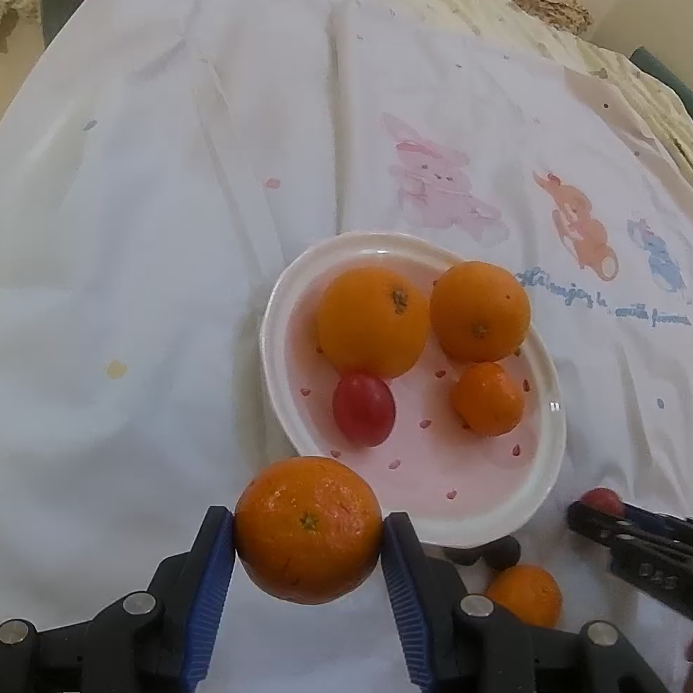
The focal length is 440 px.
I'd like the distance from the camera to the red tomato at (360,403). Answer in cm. Around 20.9 cm
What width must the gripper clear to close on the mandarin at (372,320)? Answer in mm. Around 58 mm
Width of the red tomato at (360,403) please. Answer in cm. Around 3.1 cm
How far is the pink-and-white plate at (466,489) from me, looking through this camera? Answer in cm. Around 23.2 cm
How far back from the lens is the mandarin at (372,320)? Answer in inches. Around 8.1 in
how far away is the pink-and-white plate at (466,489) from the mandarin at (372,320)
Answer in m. Around 0.109 m
